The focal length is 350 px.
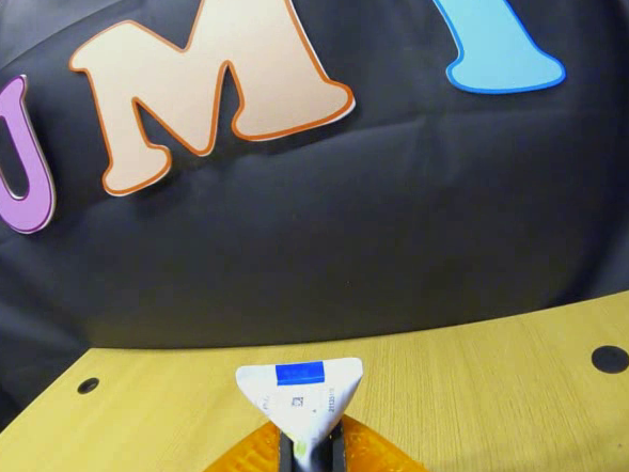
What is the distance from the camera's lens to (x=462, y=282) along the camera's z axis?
43.1cm

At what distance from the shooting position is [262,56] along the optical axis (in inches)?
14.23

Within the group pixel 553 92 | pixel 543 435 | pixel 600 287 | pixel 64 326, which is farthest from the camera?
pixel 64 326

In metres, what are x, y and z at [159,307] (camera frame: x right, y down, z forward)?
(-0.261, 0.130, 0.524)

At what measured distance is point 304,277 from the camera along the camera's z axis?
463mm

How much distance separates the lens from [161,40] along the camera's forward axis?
354 mm

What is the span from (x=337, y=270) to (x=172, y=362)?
36.4cm

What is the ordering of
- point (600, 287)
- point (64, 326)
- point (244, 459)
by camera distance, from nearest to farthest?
point (244, 459) < point (600, 287) < point (64, 326)

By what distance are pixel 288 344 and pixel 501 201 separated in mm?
395

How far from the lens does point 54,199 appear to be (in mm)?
432

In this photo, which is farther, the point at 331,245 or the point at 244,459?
the point at 331,245

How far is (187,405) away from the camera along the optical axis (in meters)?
0.416

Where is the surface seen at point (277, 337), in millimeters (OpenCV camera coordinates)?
(-59, 181, 515)

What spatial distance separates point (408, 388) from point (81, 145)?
0.589m

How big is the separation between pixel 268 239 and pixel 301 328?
0.167 meters

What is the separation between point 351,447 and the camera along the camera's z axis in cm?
10.0

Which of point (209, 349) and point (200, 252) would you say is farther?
point (209, 349)

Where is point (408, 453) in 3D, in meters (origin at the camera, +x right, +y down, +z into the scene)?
(0.095, 0.240, 0.265)

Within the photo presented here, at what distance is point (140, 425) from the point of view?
1.241 feet

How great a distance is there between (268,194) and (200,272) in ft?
0.567

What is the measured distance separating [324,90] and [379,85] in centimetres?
6.5

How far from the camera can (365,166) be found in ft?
1.298

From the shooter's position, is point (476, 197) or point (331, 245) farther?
point (331, 245)
